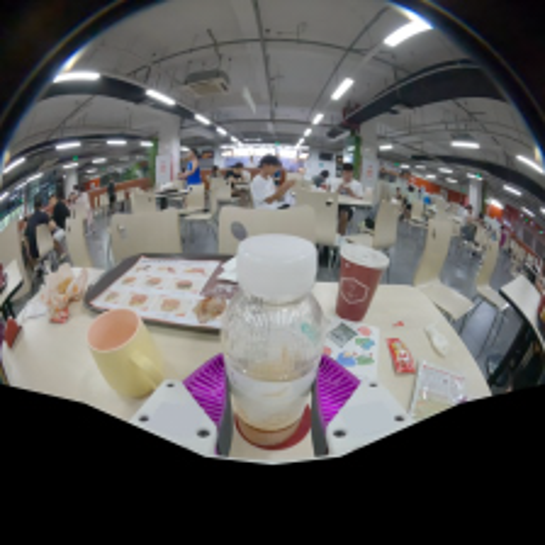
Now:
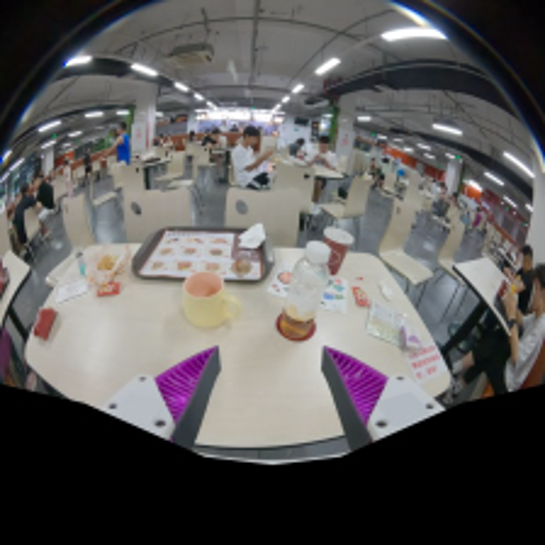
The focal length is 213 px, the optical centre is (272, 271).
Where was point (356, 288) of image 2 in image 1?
[393, 341]
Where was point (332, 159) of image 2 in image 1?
[356, 188]
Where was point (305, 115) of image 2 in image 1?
[329, 149]
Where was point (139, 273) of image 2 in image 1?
[90, 303]
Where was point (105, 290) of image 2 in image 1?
[56, 317]
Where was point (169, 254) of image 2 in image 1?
[129, 284]
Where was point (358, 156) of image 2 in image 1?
[384, 188]
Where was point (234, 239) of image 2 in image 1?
[216, 269]
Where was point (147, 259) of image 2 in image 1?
[106, 287]
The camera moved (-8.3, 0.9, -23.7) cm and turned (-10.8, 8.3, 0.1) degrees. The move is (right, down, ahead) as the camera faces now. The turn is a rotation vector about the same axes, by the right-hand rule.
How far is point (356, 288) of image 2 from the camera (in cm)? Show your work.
Same point in image 1: (393, 341)
Lens distortion: too large to triangulate
Depth ≈ 59.9 cm
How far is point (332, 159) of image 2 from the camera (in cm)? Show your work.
Same point in image 1: (356, 188)
Lens distortion: too large to triangulate
Depth ≈ 288.1 cm
